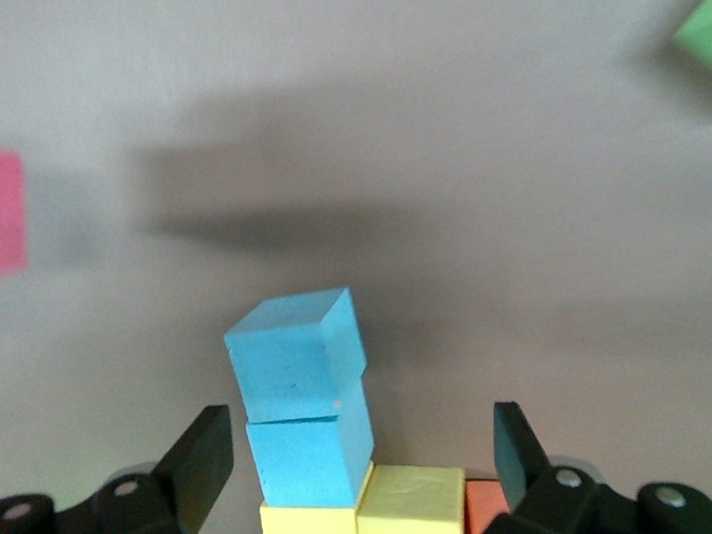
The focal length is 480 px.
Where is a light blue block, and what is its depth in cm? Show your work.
Position in the image: (297, 356)
Edges: (235, 373), (360, 343)
Size in pixels = sqrt((360 - 235)**2 + (373 - 343)**2) = 129 px
Actual size ~ 8.1 cm
Distance from the camera = focal length * actual size / size in pixels = 480 * 8.1 / 129 = 30.1 cm
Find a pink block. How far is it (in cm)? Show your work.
Position in the image: (9, 172)
Edges: (10, 152), (10, 271)
Size in pixels = 271 - 152 = 119 px
Actual size ~ 9.2 cm
Distance from the camera = focal length * actual size / size in pixels = 480 * 9.2 / 119 = 37.1 cm
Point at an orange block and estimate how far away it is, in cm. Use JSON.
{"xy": [485, 502], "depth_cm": 32.3}
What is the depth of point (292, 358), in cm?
27.8
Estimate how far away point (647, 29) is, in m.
0.258
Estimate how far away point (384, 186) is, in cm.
30.5
